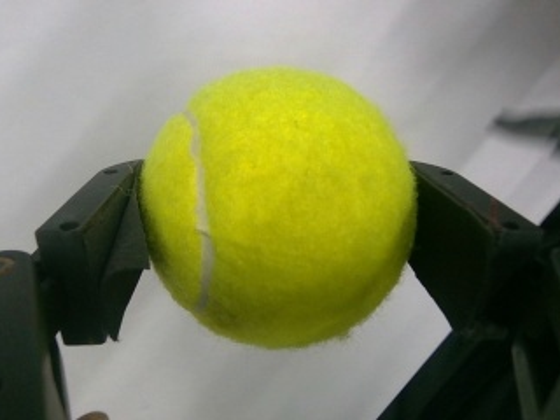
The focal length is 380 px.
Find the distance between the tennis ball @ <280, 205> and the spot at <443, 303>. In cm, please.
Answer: 5.0
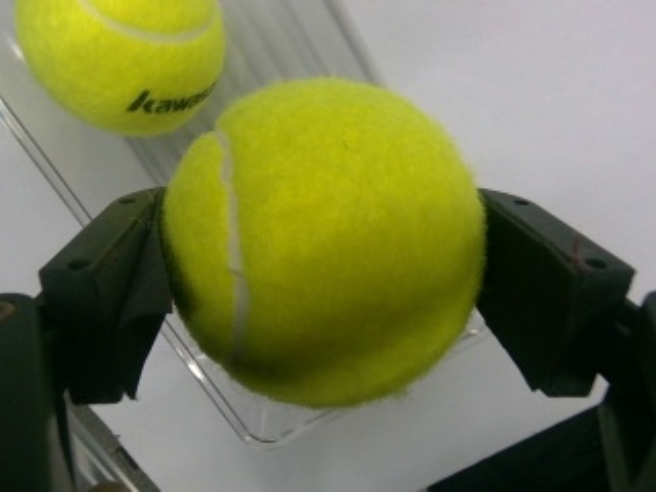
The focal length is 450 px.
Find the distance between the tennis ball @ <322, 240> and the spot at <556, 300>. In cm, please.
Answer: 4.4
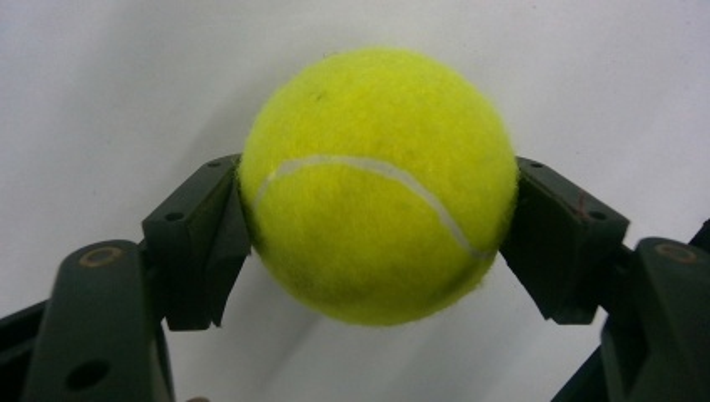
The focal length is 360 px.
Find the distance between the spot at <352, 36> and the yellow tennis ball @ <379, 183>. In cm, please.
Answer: 6.7
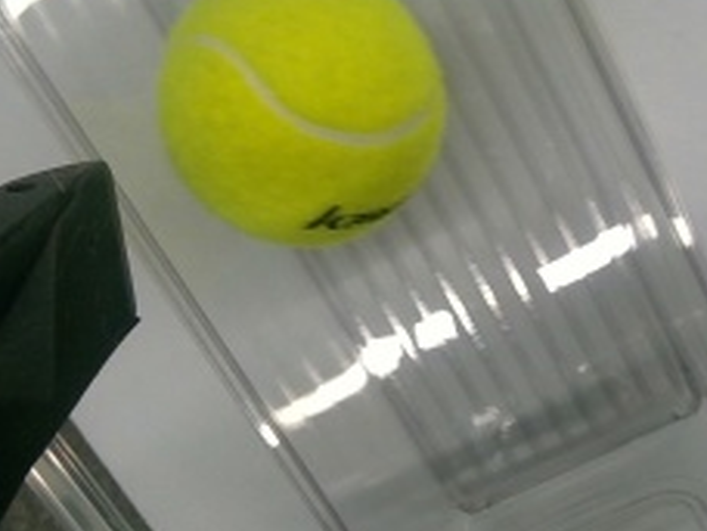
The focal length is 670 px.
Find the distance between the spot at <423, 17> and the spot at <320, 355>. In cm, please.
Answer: 10.9
